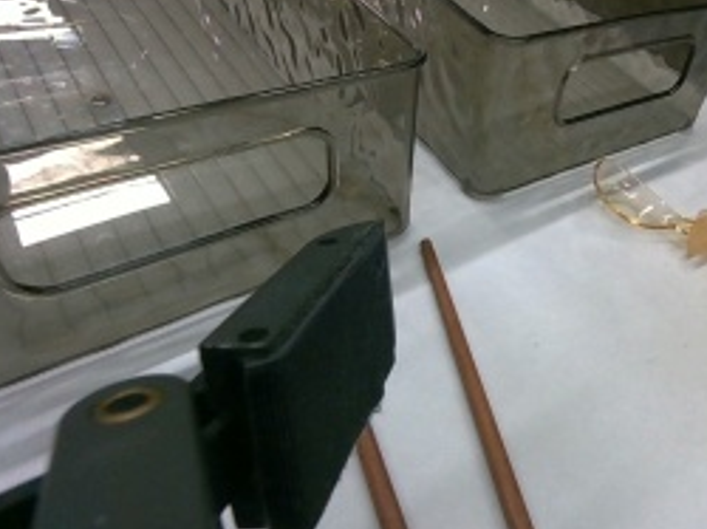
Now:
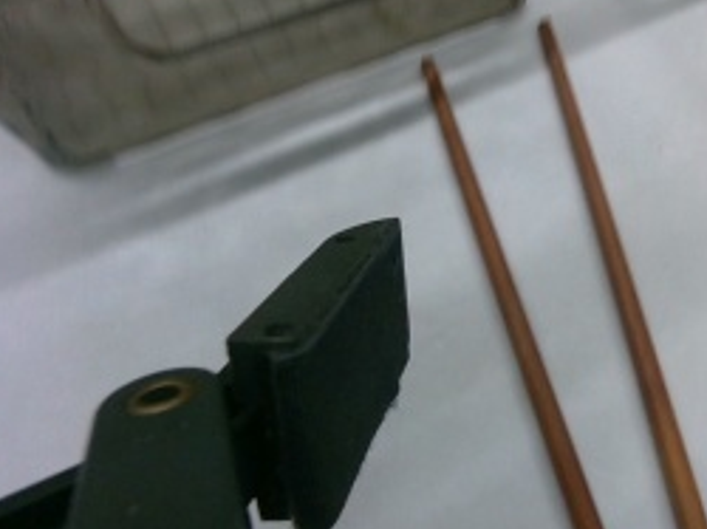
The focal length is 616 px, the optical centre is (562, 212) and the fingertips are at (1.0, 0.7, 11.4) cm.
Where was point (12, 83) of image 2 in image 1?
out of view
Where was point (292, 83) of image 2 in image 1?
[179, 314]
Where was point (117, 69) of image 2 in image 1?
out of view
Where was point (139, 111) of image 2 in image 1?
[9, 350]
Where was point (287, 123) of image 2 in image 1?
[169, 349]
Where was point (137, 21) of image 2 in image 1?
[23, 262]
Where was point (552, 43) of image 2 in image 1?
[432, 258]
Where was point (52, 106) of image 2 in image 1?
out of view
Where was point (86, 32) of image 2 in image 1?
out of view
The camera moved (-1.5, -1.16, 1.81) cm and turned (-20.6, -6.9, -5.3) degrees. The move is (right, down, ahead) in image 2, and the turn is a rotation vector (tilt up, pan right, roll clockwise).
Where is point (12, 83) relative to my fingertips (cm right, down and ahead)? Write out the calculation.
Same point in image 1: out of view, so can't triangulate
Depth by eye ≈ 13.2 cm
Right of the camera = (x − centre x) × depth ÷ focal length = (12 − 562) × 13.2 ÷ 616 = -11.8 cm
Down from the camera = (y − centre y) × depth ÷ focal length = (83 − 212) × 13.2 ÷ 616 = -2.8 cm
From the fingertips = (right, down, depth) − fingertips = (-11.8, -2.8, 13.2) − (1.0, 0.7, 11.4) = (-12.8, -3.5, 1.8) cm
Between the fingers? no
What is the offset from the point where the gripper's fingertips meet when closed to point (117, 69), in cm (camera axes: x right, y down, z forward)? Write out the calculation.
Same point in image 1: out of view, so can't triangulate
Depth by eye ≈ 14.3 cm
Right of the camera ≈ -10.5 cm
Down from the camera ≈ -3.4 cm
From the fingertips = (right, down, depth) − fingertips = (-10.5, -3.4, 14.3) − (1.0, 0.7, 11.4) = (-11.5, -4.1, 2.9) cm
Between the fingers? no
